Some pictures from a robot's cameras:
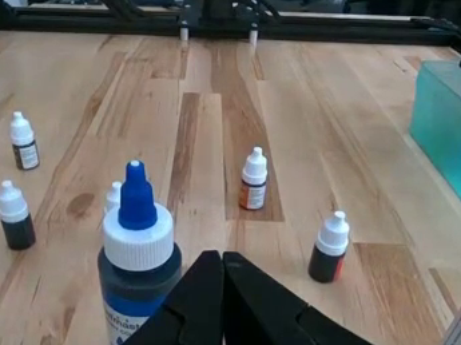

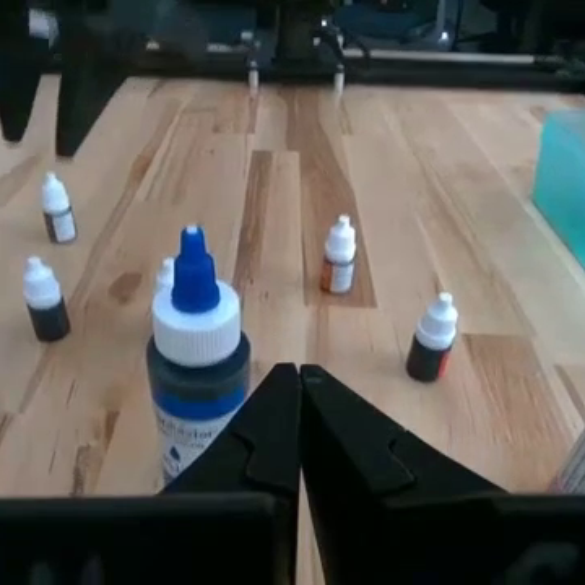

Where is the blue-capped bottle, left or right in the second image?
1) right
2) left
2) left
